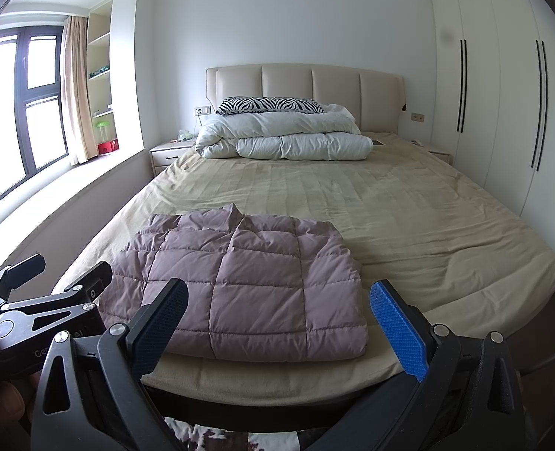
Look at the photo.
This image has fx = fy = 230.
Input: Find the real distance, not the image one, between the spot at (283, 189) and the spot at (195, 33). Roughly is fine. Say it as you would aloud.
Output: one hundred ninety-five centimetres
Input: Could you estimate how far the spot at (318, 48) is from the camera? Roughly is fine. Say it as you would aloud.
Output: one hundred fifty-seven centimetres
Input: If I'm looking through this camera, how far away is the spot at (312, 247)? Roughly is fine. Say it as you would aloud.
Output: forty-five centimetres
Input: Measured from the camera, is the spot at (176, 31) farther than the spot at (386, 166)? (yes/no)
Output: yes
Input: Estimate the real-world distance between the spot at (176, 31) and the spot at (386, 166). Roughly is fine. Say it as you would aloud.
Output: two hundred twenty-two centimetres
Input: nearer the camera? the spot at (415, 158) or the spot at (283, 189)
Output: the spot at (283, 189)
